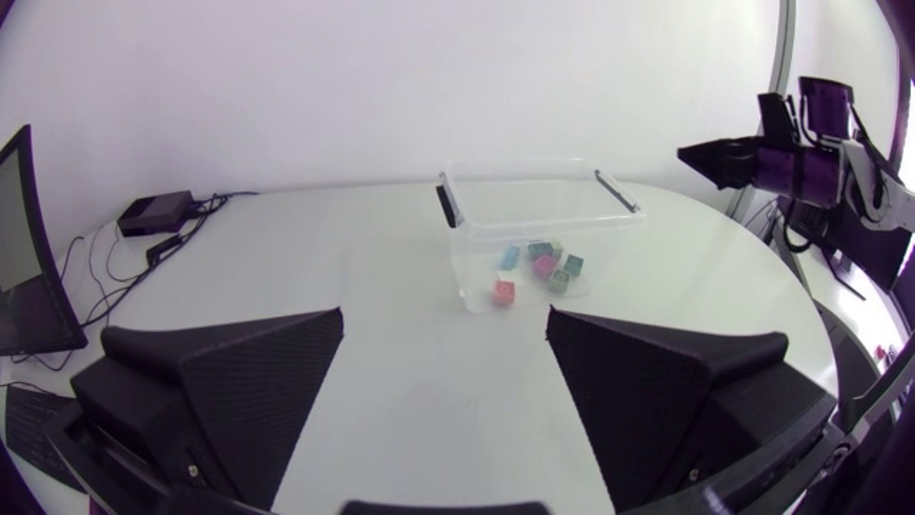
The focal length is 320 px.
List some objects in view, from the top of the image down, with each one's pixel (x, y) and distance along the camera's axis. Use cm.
- clear plastic storage box: [535, 231]; 36.5 cm
- small colored cube: [536, 249]; 40.0 cm
- small colored cube: [509, 261]; 40.5 cm
- small colored cube: [574, 263]; 43.8 cm
- small colored cube: [543, 266]; 43.0 cm
- small colored cube: [559, 281]; 46.5 cm
- small colored cube: [503, 295]; 46.1 cm

